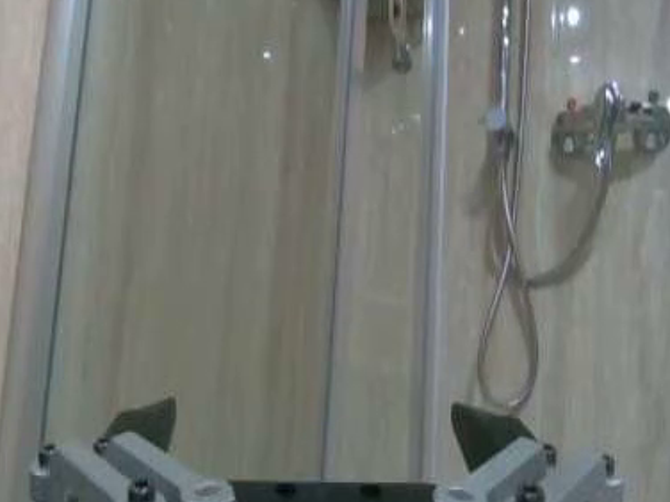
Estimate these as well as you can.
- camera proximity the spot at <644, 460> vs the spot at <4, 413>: spot at <4, 413>
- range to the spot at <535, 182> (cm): 119.4
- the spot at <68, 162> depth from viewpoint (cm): 65.4
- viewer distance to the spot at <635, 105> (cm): 110.7
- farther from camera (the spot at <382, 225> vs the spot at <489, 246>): spot at <489, 246>
